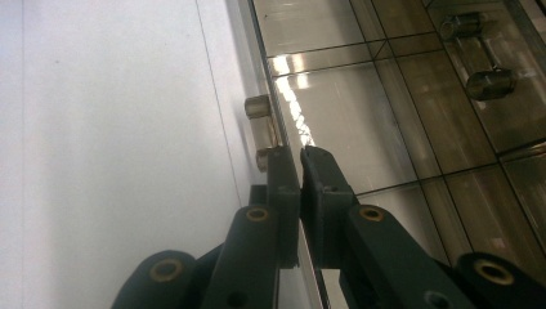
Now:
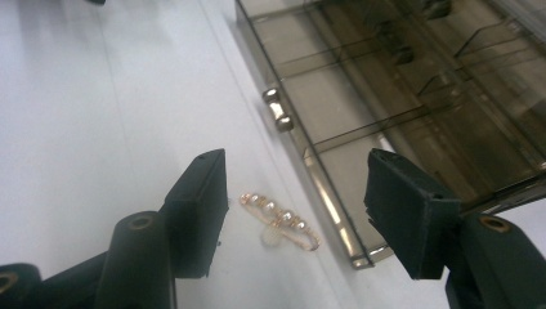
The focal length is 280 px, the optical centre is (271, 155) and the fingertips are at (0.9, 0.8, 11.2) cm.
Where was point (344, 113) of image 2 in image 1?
[365, 146]
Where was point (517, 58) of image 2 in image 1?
out of view
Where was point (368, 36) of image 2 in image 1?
[427, 30]
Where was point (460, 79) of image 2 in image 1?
out of view
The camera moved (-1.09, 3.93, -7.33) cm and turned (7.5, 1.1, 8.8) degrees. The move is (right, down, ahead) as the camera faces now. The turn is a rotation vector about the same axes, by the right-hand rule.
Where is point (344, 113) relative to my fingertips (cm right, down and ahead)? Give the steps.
In image 1: (365, 146)
Lens distortion: small
Corrected for the turn = (365, 146) rotated by (-7.5, -1.1, -8.8) degrees = (360, 169)
Disparity in y = 169 - 113 = 56 px
Pixels from centre = 169 - 155 = 14 px
Depth = (focal length * move down - pixels from centre * move ahead) / disparity = (280 * 3.93 - 14 * (-7.33)) / 56 = (1100.4 - (-102.62)) / 56 = 1203.02 / 56 = 21.5 cm
Right of the camera = (x - centre x) * depth / focal length = (344 - 271) * 21.5 / 280 = 5.6 cm
Down from the camera = (y - centre y) * depth / focal length = (113 - 155) * 21.5 / 280 = -3.2 cm
From the fingertips = (right, down, depth) - fingertips = (5.6, -3.2, 21.5) - (0.9, 0.8, 11.2) = (4.7, -4.0, 10.3) cm
Between the fingers? no
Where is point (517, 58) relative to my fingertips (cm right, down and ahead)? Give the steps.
In image 1: out of view, so can't triangulate
Depth ~ 12.5 cm
Right of the camera = (x - centre x) * depth / focal length = (517 - 271) * 12.5 / 280 = 11.0 cm
Down from the camera = (y - centre y) * depth / focal length = (58 - 155) * 12.5 / 280 = -4.3 cm
From the fingertips = (right, down, depth) - fingertips = (11.0, -4.3, 12.5) - (0.9, 0.8, 11.2) = (10.1, -5.1, 1.3) cm
Between the fingers? no
